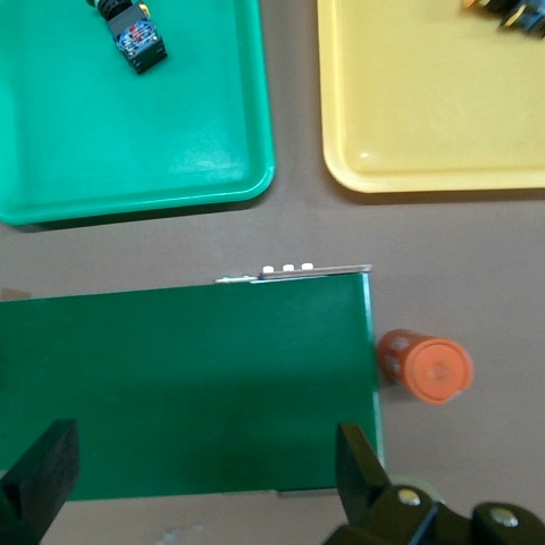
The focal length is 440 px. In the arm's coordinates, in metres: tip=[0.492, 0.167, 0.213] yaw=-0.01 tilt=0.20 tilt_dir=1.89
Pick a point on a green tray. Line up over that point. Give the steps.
Green tray: at (84, 136)
Spot straight below the gripper: (237, 374)
Offset right in the image ≈ -0.140 m
Offset up in the image ≈ 0.206 m
Image right, in the arm's axes = (cos(yaw), sin(yaw)) = (cos(-0.01), sin(-0.01)) = (1.000, -0.010)
Image up, in the arm's axes = (-sin(yaw), cos(yaw)) = (0.010, 1.000)
Move = offset right × image right + offset up × image up = -0.140 × (1.000, -0.010) + 0.206 × (0.010, 1.000) = (-0.138, 0.207) m
Goal = tip + move = (0.492, 0.167) + (-0.138, 0.207) = (0.354, 0.374) m
Distance to move = √((-0.138)² + 0.207²) = 0.249 m
Lined up to begin with (within 0.02 m)? 0.249 ≥ 0.02, so no
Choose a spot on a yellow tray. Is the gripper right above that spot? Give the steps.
Yellow tray: at (439, 101)
Spot straight below the gripper: (237, 374)
Offset right in the image ≈ 0.177 m
Offset up in the image ≈ 0.224 m
Image right, in the arm's axes = (cos(yaw), sin(yaw)) = (cos(-0.01), sin(-0.01)) = (1.000, -0.010)
Image up, in the arm's axes = (-sin(yaw), cos(yaw)) = (0.010, 1.000)
Move = offset right × image right + offset up × image up = 0.177 × (1.000, -0.010) + 0.224 × (0.010, 1.000) = (0.179, 0.222) m
Goal = tip + move = (0.492, 0.167) + (0.179, 0.222) = (0.671, 0.389) m
Distance to move = √(0.179² + 0.222²) = 0.285 m
Lined up (within 0.02 m)? 0.285 ≥ 0.02, so no
